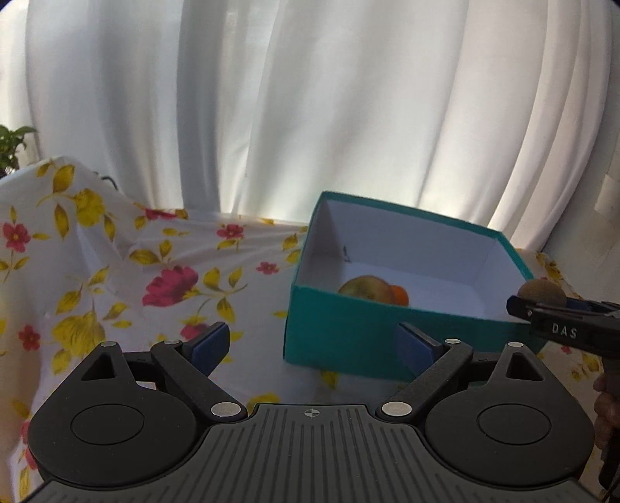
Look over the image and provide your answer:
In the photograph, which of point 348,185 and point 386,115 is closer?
point 386,115

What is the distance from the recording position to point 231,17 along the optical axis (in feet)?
0.947

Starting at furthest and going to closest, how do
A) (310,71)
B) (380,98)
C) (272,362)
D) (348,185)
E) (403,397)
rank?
(348,185) > (380,98) > (310,71) > (272,362) > (403,397)

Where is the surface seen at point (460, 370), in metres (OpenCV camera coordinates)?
(0.047, 0.036, 0.077)

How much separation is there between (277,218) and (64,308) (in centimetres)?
37.6

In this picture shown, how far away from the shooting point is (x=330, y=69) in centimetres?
35.4

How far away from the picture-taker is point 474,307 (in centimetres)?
39.0

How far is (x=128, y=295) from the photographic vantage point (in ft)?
1.011

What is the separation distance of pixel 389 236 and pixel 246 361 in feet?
0.863

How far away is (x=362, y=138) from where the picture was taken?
0.428m

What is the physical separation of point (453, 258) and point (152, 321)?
42.8cm

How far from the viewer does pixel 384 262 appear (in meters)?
0.440

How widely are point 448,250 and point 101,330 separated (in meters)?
0.482

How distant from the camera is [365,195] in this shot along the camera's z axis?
49.2cm

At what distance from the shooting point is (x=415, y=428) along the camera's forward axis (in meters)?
0.053

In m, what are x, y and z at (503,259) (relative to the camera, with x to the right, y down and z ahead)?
(0.282, 0.006, 0.357)

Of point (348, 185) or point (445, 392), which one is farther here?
point (348, 185)
